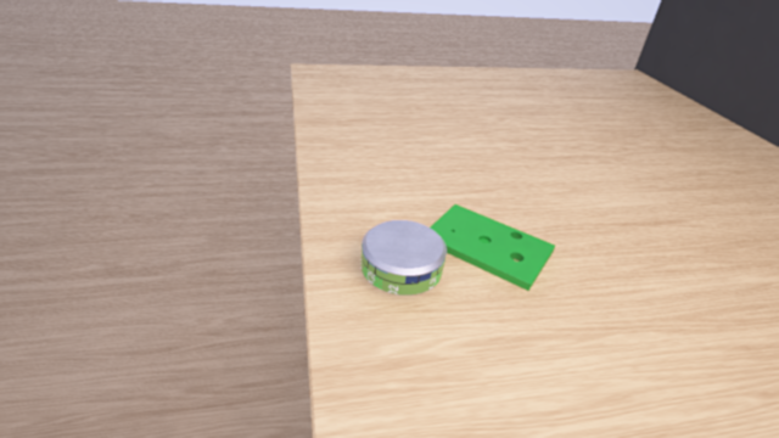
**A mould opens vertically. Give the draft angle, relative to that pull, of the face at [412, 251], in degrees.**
90

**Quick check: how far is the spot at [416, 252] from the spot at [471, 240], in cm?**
9.1

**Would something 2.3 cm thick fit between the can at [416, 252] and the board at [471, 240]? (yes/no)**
No

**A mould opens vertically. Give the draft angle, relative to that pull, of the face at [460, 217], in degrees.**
90

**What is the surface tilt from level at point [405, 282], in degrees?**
90

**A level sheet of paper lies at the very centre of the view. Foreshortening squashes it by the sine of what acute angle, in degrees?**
36

